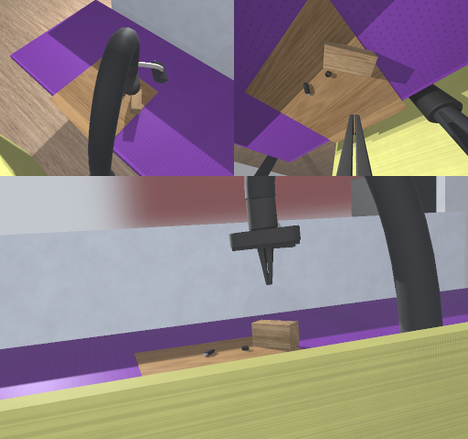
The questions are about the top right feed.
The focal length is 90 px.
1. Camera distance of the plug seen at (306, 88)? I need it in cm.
Around 23.0 centimetres
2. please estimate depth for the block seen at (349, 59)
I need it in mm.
Around 151 millimetres
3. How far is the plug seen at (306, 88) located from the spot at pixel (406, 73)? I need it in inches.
Around 9.7 inches
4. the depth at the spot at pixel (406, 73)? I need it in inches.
Around 8.6 inches
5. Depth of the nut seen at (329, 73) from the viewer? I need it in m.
Around 0.209 metres
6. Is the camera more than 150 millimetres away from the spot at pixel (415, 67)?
Yes
